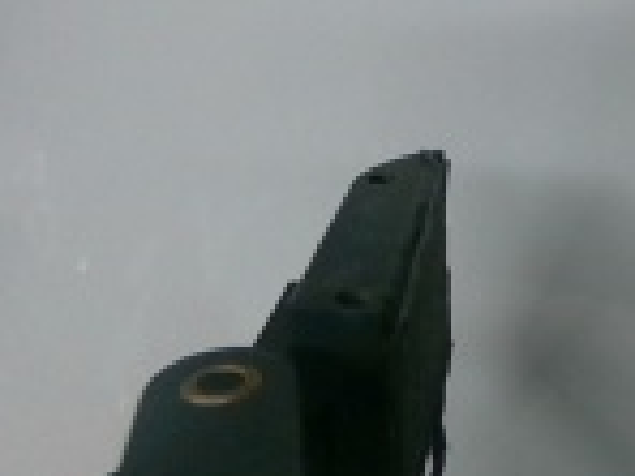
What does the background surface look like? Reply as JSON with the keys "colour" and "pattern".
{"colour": "light grey", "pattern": "plain"}
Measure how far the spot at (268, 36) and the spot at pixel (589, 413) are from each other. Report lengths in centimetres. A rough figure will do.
The real-world distance between the spot at (268, 36) and the spot at pixel (589, 413) is approximately 10 centimeters.
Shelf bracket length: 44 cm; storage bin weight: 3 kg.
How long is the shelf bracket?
The shelf bracket is 44 cm long.
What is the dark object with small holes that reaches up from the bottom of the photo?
A gripper finger or jaw
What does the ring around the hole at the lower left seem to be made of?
Brass-coloured metal
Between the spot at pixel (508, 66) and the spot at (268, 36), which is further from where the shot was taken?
Given the spot at (268, 36) and the spot at pixel (508, 66), the farther one from the lens is the spot at (268, 36).
